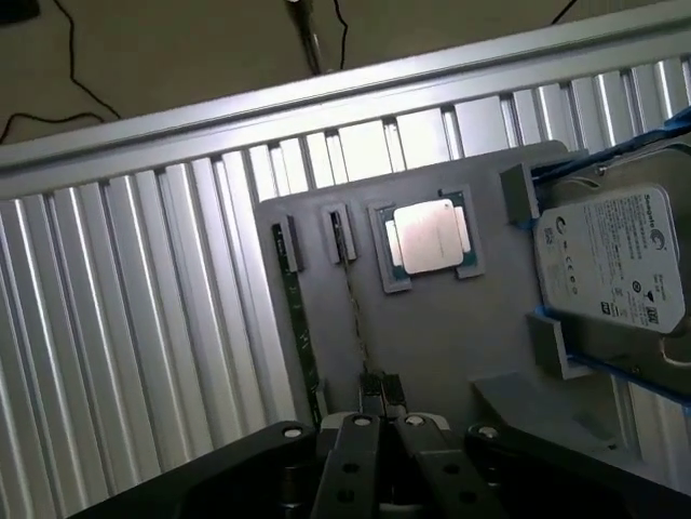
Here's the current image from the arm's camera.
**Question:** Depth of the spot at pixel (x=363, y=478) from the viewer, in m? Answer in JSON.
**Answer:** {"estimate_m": 0.080}

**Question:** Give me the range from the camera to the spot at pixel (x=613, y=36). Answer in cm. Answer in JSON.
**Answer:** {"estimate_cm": 27.7}

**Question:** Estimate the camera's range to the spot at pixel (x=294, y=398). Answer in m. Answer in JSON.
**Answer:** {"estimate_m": 0.290}

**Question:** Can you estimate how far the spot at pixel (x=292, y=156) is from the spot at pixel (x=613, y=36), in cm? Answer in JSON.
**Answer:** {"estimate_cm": 22.7}

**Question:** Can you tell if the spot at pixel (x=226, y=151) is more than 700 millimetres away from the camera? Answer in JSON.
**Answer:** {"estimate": false}

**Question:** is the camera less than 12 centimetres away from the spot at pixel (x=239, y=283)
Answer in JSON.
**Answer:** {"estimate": false}

